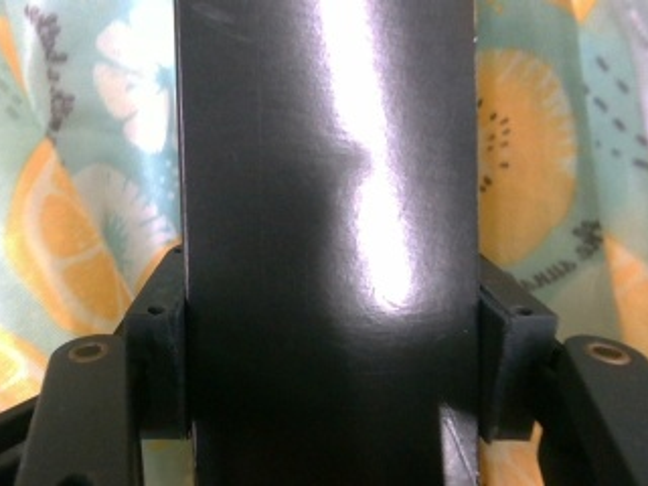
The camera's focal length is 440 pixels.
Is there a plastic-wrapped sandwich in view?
No
The shiny black box at column 325, row 203 is how far from the camera?
3.0 inches
